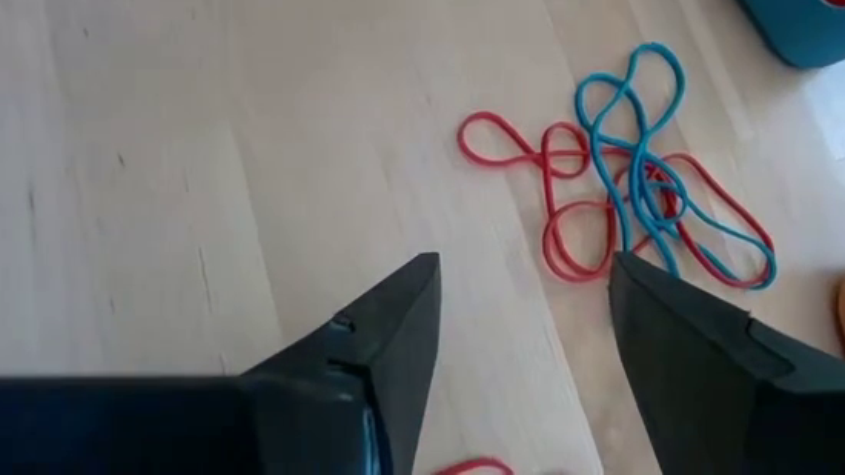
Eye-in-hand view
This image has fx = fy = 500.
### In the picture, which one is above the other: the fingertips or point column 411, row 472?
the fingertips

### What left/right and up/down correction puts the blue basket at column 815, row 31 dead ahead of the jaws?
right: 6.2 inches and up: 1.9 inches

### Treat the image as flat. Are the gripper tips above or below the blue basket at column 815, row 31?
below

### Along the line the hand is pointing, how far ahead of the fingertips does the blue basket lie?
6.5 inches

